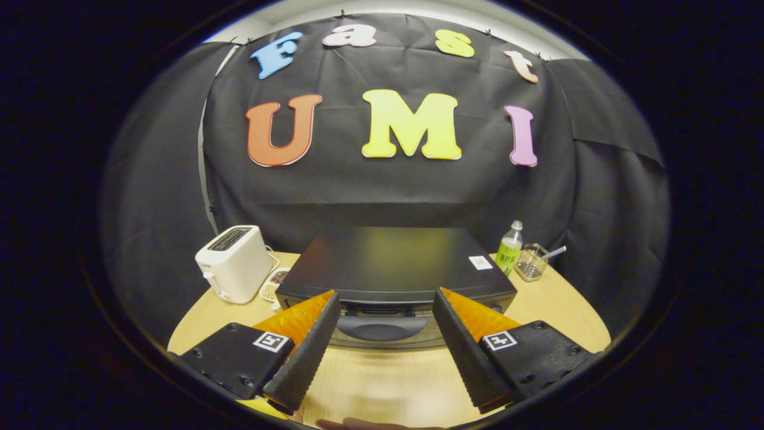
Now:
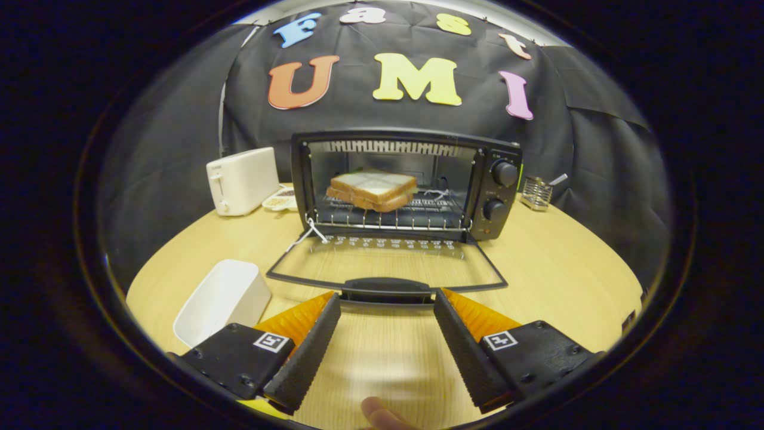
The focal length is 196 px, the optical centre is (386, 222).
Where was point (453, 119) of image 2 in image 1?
[452, 178]
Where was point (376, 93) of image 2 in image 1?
[365, 149]
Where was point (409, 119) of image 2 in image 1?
[403, 183]
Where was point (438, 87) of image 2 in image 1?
[436, 136]
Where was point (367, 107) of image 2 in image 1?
[357, 168]
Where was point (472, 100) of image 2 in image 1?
[473, 150]
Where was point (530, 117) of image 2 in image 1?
[534, 162]
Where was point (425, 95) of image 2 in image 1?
[421, 149]
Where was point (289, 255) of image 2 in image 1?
hidden
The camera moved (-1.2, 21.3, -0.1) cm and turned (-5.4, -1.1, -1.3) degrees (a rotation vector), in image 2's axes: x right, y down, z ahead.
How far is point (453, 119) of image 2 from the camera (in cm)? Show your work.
In image 1: (452, 178)
Lens distortion: too large to triangulate
Estimated depth ≈ 60.3 cm
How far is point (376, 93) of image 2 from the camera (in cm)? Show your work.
In image 1: (365, 149)
Lens distortion: too large to triangulate
Estimated depth ≈ 56.0 cm
